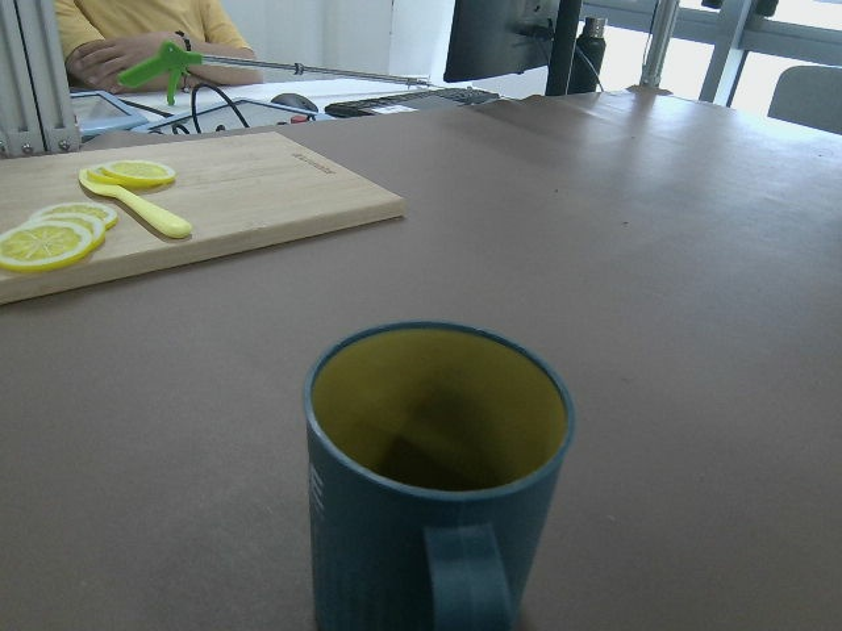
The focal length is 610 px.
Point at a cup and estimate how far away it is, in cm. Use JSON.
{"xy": [440, 426], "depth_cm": 23.4}
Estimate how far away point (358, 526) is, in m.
0.166
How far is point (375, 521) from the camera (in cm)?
16.1
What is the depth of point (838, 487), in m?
0.309
